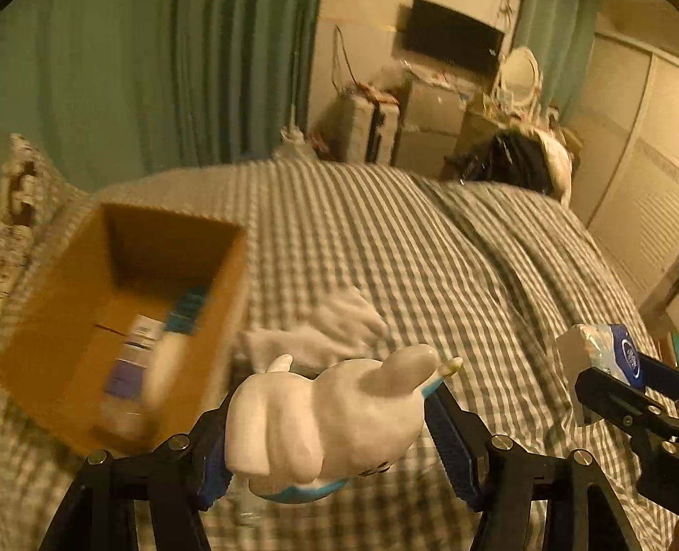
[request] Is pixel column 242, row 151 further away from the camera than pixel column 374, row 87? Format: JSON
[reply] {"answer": true}
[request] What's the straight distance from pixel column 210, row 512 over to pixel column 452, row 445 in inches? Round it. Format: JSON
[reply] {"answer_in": 8}
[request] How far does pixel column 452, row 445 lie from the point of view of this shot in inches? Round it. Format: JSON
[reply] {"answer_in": 3}
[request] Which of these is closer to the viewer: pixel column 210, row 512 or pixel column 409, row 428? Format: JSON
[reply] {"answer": "pixel column 409, row 428"}
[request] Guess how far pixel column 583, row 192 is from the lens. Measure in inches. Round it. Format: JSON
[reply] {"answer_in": 66}
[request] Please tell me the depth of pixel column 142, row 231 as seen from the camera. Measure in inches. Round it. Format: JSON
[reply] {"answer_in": 10}
